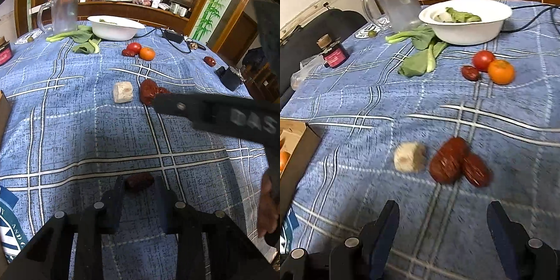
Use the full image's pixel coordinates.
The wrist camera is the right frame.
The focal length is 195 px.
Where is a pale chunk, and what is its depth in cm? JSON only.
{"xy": [409, 157], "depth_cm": 16.6}
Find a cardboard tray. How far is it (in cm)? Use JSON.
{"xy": [283, 131], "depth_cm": 32.3}
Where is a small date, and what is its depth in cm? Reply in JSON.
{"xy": [470, 73], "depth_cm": 22.5}
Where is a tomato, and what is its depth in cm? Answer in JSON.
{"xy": [483, 59], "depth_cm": 21.9}
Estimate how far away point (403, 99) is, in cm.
24.7
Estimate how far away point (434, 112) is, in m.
0.193
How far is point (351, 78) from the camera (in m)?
0.331
